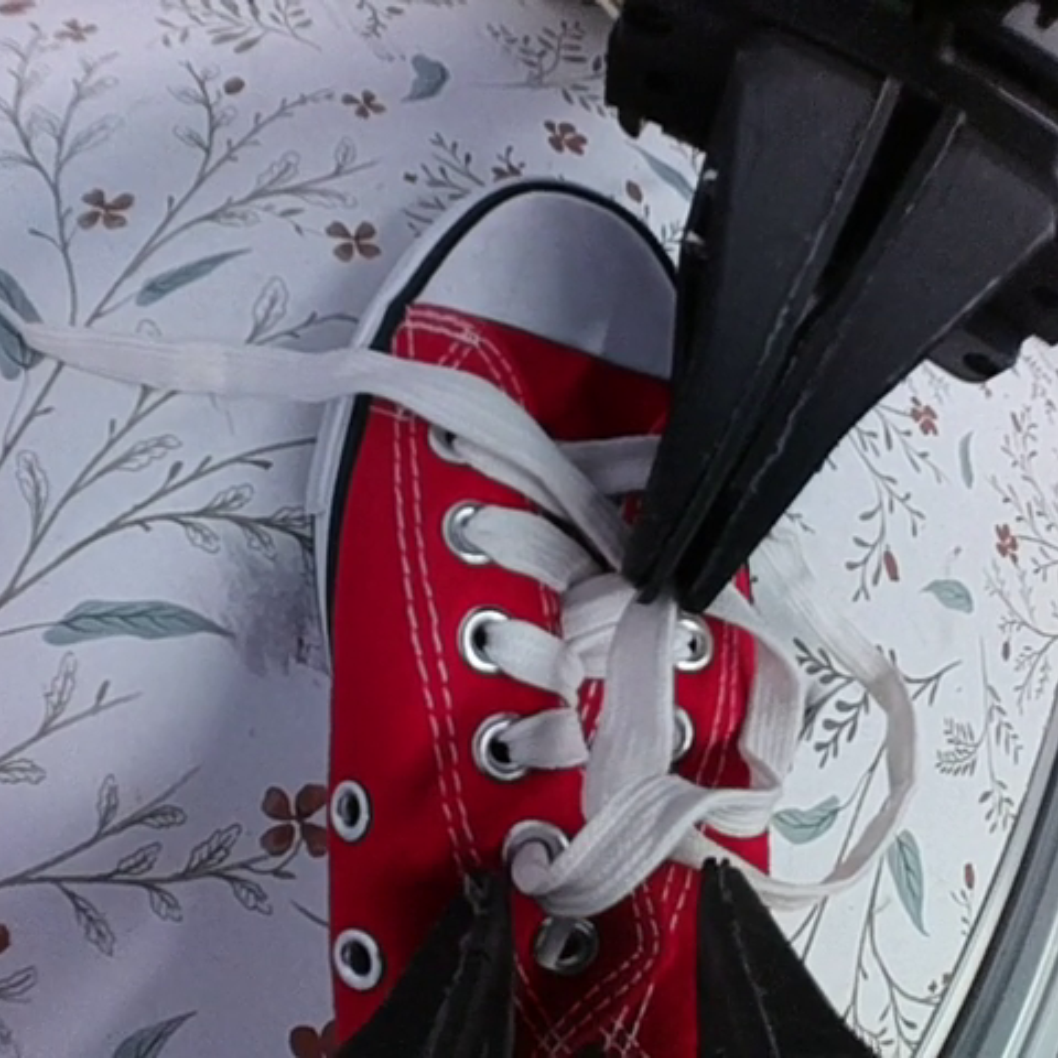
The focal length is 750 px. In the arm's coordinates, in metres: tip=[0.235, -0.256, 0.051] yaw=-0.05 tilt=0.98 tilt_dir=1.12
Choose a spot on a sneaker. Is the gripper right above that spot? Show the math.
Sneaker: pixel (560, 750)
Spot straight below the gripper: (604, 898)
Gap right in the picture ≈ -0.005 m
Gap up in the picture ≈ 0.022 m
Picture right, in the arm's axes = (cos(yaw), sin(yaw)) = (cos(-0.05), sin(-0.05)) = (0.999, -0.050)
Picture up, in the arm's axes = (-sin(yaw), cos(yaw)) = (0.050, 0.999)
Move = gap right × picture right + gap up × picture up = -0.005 × (0.999, -0.050) + 0.022 × (0.050, 0.999) = (-0.004, 0.022) m
Target = tip + move = (0.235, -0.256) + (-0.004, 0.022) = (0.231, -0.234) m
Length of the move = √((-0.004)² + 0.022²) = 0.022 m
Lined up (within 0.02 m)? 0.022 ≥ 0.02, so no
